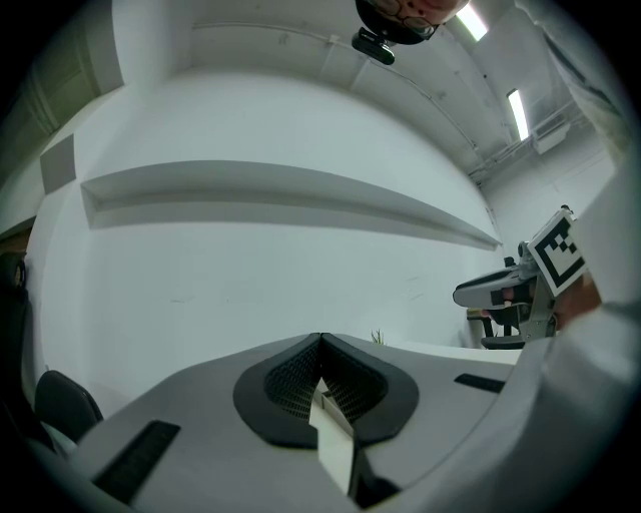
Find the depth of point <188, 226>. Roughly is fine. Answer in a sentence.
The camera is 47cm from point <188, 226>.
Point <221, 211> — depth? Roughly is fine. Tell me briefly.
Estimated at 53cm.
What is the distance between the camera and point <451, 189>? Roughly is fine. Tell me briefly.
114cm, roughly.
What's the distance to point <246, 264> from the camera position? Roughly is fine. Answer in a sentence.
It's 51cm away.
